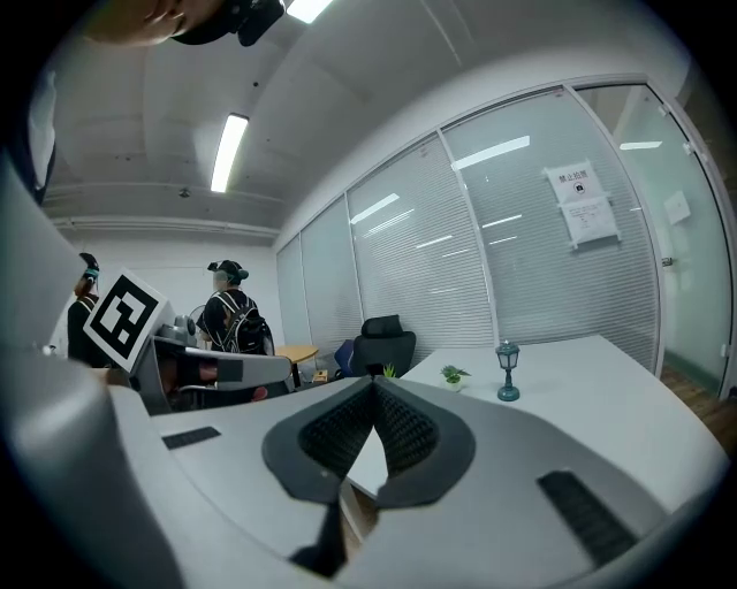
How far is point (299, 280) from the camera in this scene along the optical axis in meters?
2.50

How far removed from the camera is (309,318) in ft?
7.68

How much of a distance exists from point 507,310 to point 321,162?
9.048 feet

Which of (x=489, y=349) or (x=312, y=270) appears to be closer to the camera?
(x=489, y=349)

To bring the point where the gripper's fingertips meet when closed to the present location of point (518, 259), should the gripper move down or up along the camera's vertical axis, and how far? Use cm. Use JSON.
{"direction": "up", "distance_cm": 23.8}

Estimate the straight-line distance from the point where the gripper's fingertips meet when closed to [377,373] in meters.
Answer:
1.03

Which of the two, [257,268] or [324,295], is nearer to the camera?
[324,295]

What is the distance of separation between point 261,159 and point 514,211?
334.9 cm

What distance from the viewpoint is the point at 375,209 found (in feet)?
4.92

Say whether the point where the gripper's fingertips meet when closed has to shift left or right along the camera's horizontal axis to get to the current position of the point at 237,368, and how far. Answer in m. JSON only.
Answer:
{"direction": "left", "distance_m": 0.094}

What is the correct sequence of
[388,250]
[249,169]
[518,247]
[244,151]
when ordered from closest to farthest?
[518,247]
[388,250]
[244,151]
[249,169]

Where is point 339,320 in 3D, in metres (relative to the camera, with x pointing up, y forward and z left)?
(-0.319, 1.887, 0.347)

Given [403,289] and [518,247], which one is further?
[403,289]

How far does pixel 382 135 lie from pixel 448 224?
125.0 centimetres

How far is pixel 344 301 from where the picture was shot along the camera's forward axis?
1810 mm

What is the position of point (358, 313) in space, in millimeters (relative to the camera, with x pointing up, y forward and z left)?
(-214, 1674, 115)

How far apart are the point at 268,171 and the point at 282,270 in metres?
1.79

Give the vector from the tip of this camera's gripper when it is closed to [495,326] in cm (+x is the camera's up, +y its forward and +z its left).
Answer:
(-15.3, 78.7, -74.9)

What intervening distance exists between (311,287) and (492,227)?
2.08m

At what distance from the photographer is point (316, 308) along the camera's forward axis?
2.20 m

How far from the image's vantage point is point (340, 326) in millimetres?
1874

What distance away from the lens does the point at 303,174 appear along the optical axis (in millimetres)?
2468

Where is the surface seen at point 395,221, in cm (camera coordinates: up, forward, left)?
(57.7, 136.3, -20.5)

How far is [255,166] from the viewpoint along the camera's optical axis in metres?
2.21

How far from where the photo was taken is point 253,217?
2.94m

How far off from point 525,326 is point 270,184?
13.133 ft

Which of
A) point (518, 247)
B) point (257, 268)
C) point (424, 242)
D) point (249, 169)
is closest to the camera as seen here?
point (518, 247)
